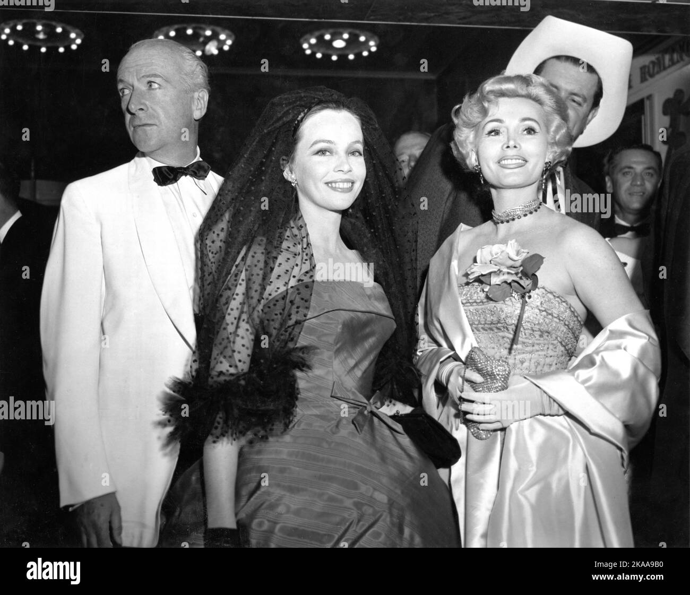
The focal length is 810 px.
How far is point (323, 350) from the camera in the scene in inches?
108

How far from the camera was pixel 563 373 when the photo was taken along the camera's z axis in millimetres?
2656

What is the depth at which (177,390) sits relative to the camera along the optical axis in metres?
2.92

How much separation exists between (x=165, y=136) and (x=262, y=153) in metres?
0.42

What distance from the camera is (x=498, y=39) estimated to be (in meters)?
3.30

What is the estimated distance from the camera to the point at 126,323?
116 inches

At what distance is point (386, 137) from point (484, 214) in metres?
0.51

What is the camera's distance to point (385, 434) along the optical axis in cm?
278

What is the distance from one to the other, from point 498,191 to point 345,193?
547mm

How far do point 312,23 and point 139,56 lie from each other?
70cm

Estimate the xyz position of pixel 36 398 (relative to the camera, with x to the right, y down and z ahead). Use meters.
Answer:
(-1.15, 0.38, 3.02)

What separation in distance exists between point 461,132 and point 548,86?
344 millimetres

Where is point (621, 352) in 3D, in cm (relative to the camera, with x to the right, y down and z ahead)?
(90, 18, 264)

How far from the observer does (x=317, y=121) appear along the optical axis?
9.39ft

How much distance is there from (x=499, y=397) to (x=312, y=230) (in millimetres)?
873

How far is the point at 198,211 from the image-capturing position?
3.01 metres

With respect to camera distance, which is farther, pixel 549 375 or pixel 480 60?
pixel 480 60

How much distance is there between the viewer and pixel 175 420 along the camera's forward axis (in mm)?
2943

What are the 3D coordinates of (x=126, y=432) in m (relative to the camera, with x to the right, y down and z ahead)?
(-0.80, 0.49, 2.95)

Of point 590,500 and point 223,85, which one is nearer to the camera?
point 590,500

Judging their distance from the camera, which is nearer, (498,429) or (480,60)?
(498,429)
